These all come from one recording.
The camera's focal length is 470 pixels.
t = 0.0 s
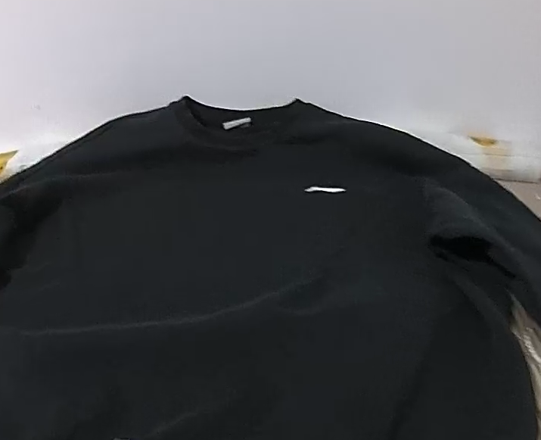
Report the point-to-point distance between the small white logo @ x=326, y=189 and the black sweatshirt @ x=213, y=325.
approx. 26.6 centimetres
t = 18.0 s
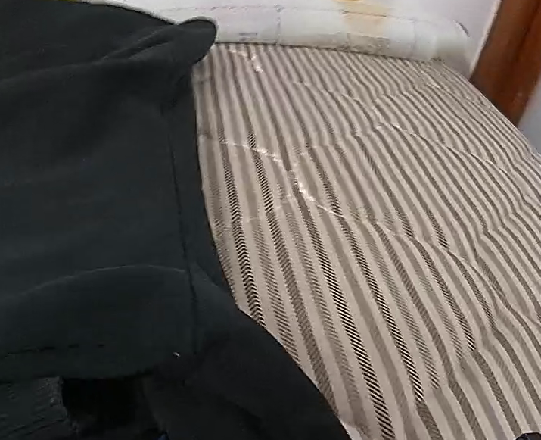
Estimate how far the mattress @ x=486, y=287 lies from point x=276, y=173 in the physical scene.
approx. 11.4 centimetres
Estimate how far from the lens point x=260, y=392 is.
approx. 11.8 centimetres
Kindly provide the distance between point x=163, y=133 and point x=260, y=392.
approx. 13.5 centimetres
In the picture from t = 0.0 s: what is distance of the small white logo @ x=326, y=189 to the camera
approx. 55.9 centimetres
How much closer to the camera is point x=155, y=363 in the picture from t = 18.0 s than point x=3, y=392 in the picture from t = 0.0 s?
17.9 centimetres
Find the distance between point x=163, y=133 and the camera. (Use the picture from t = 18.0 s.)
approx. 21.2 centimetres
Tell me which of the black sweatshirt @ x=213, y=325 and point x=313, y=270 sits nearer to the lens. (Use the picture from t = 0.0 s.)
the black sweatshirt @ x=213, y=325
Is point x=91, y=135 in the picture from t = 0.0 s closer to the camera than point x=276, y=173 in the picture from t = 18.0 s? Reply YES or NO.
NO
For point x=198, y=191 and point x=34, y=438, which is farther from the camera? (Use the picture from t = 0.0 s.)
point x=198, y=191
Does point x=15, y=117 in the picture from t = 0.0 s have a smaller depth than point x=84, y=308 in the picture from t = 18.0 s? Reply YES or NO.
NO
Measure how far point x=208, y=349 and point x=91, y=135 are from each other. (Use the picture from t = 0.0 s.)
approx. 44.7 centimetres
